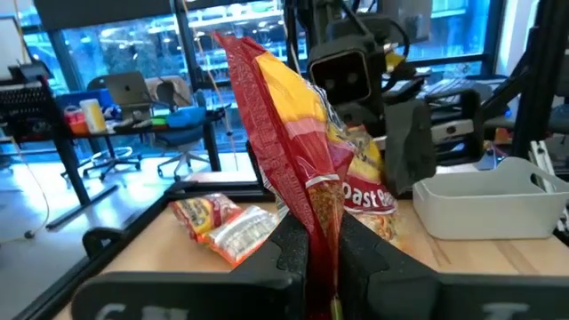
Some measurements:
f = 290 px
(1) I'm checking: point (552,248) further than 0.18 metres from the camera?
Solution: yes
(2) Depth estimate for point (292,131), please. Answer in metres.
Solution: It's 0.090 metres away.
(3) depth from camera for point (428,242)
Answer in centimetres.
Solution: That's 44.9 centimetres.
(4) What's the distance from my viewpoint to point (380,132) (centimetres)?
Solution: About 24.5 centimetres from the camera.
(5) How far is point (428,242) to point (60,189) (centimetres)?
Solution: Somewhere around 358.0 centimetres.
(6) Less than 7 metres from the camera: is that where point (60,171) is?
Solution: yes
